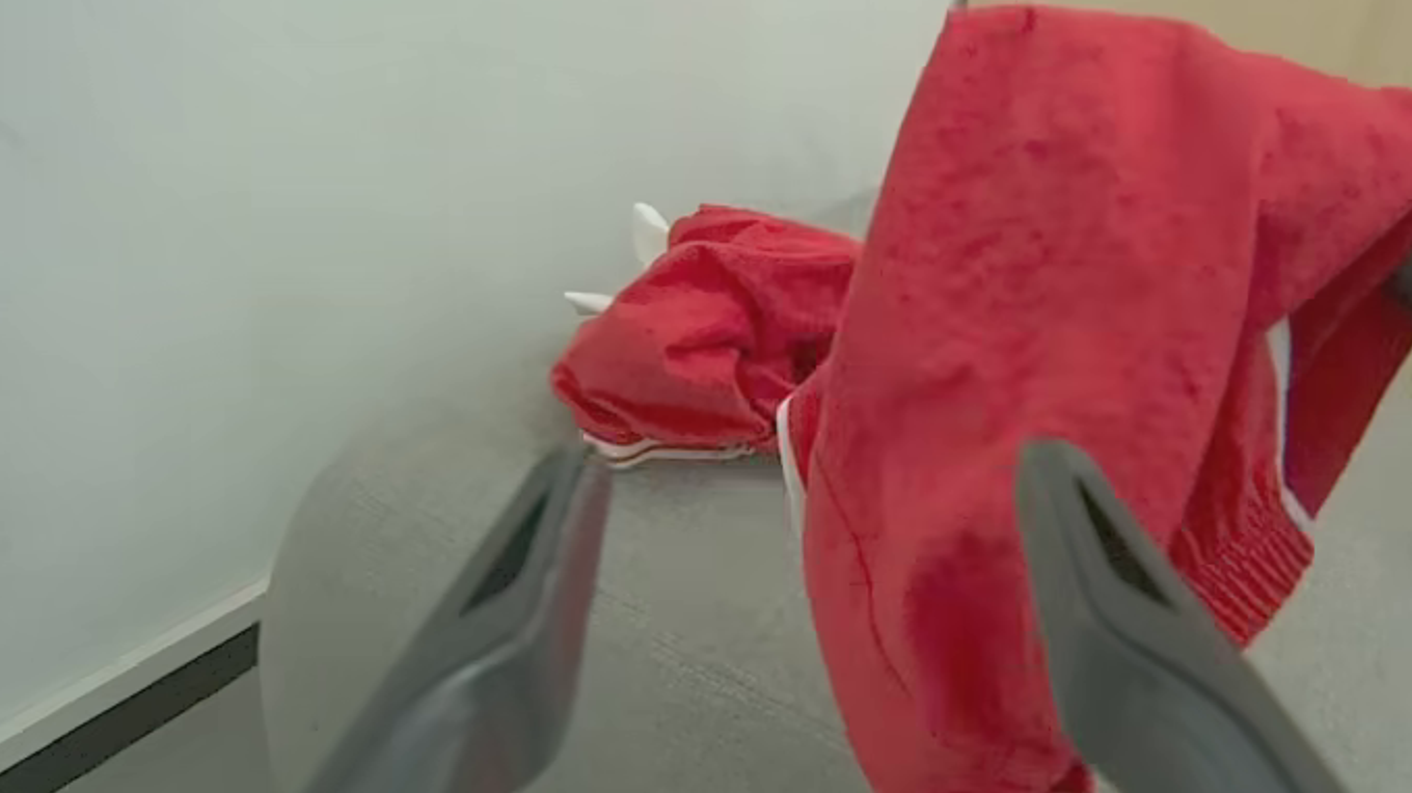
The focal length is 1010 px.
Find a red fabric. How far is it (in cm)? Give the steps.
Pixel: (1165, 196)
Edges: (835, 344), (1302, 529)
Apparent size = √((1302 − 835)² + (529 − 344)²) = 502 px
True size ≈ 10.7 cm
Distance from the camera = focal length × true size / apparent size = 1010 × 10.7 / 502 = 21.5 cm
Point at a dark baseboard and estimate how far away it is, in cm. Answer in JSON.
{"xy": [94, 740], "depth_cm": 68.7}
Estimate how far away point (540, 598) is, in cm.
8.7
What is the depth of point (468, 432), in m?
0.513
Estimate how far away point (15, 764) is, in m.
0.634
